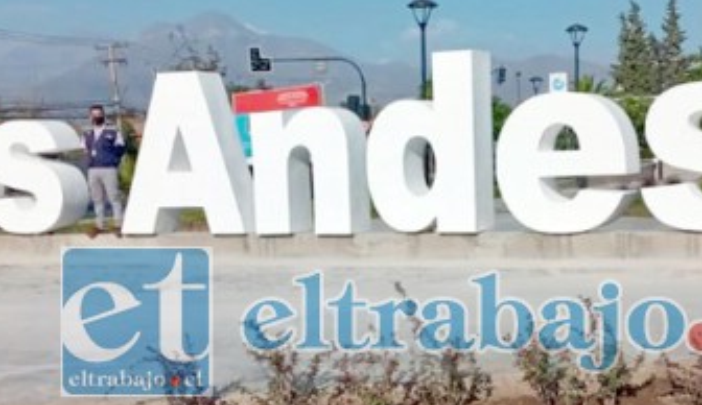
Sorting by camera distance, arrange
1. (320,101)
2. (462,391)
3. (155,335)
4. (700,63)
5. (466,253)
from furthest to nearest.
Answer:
(700,63)
(320,101)
(466,253)
(155,335)
(462,391)

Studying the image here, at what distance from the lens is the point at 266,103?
30062mm

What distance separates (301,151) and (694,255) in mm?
5049

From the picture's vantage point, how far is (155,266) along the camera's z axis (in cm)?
1440

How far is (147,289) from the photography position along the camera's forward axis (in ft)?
41.3

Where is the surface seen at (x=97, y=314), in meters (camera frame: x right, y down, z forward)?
(-2.41, 1.07, 11.17)

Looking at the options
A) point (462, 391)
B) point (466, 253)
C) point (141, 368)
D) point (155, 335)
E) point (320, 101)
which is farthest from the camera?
point (320, 101)

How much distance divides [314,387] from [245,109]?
2508 cm

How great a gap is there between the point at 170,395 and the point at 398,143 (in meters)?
7.80

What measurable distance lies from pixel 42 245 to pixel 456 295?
23.4 ft

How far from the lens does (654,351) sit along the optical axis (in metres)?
7.71

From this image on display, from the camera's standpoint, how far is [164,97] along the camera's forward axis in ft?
47.9

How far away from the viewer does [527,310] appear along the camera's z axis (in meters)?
9.89

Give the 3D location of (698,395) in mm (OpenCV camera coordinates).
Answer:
(1989, 1106, 6446)

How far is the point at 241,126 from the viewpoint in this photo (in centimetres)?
2766

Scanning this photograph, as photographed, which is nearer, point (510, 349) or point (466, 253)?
point (510, 349)

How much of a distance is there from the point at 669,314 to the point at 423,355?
10.0ft

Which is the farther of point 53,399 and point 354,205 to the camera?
point 354,205

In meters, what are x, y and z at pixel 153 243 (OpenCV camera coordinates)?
(-2.57, 0.53, 15.26)

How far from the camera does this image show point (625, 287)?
11.4 m

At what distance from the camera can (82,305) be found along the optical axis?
38.7 feet

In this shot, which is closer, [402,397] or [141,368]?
[402,397]

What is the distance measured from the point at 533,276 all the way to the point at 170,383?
22.7ft
